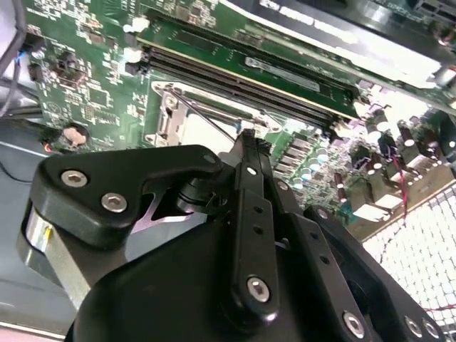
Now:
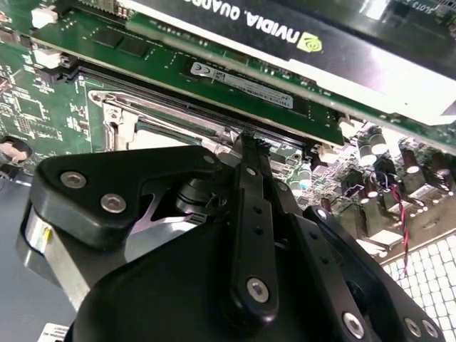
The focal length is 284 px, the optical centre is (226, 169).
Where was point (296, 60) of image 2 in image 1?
[341, 47]
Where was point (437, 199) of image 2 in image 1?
[428, 167]
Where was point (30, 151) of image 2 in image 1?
[88, 136]
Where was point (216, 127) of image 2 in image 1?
[253, 112]
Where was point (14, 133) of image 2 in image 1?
[78, 120]
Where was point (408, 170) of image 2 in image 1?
[406, 143]
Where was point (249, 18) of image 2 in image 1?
[317, 23]
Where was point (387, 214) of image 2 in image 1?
[389, 183]
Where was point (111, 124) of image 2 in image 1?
[166, 109]
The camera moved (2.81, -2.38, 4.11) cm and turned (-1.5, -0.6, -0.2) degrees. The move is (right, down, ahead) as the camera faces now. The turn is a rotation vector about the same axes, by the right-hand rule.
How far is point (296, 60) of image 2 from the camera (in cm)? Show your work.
Match in image 1: (341, 47)
Lens distortion: small
Corrected for the turn = (341, 47) rotated by (1.5, 0.6, 0.2) degrees = (346, 38)
Disparity in x = 346 − 296 = 50 px
Pixels from centre = 346 − 226 = 120 px
Depth = (focal length × move right − pixels from centre × move ahead) / disparity = (284 × 2.81 − 120 × 4.11) / 50 = (798.04 − 493.2) / 50 = 304.84 / 50 = 6.1 cm
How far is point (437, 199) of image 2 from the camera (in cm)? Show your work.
Match in image 1: (428, 167)
Lens distortion: small
Corrected for the turn = (428, 167) rotated by (1.5, 0.6, 0.2) degrees = (433, 160)
Disparity in y = 160 − 199 = -39 px
Pixels from centre = 160 − 169 = -9 px
Depth = (focal length × move down − pixels from centre × move ahead) / disparity = (284 × (-2.38) − (-9) × 4.11) / (-39) = (-675.92 − (-36.99)) / (-39) = -638.93 / (-39) = 16.4 cm
